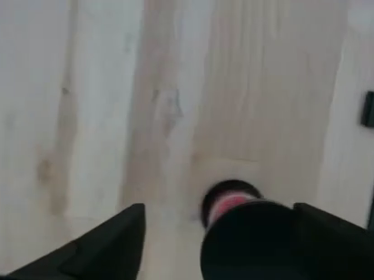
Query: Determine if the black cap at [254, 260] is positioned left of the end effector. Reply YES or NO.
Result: NO
